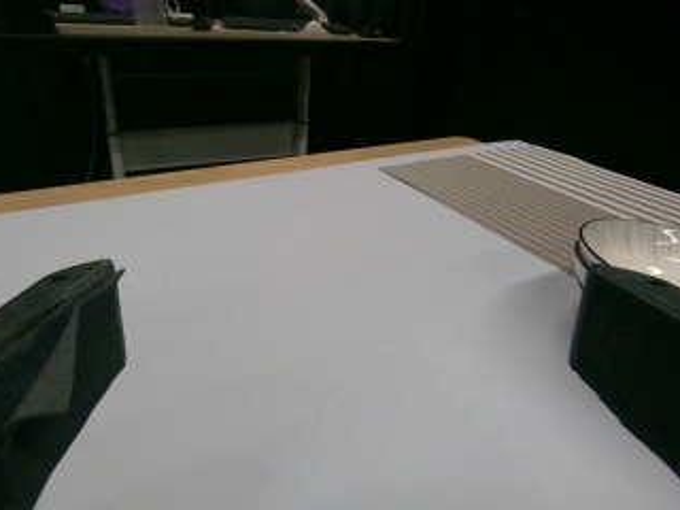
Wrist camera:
depth reading for the plate at (670, 249) (cm):
36.4
depth to the brown-and-white striped placemat at (513, 179) (cm):
55.9
pixel (485, 196) depth (cm):
50.3
pixel (470, 134) vs pixel (134, 349) nearer:
pixel (134, 349)
farther one between pixel (498, 330) and pixel (440, 262):
pixel (440, 262)
pixel (273, 326) depth from viewpoint (cm):
28.2
camera range to pixel (489, 251) (cm):
39.9
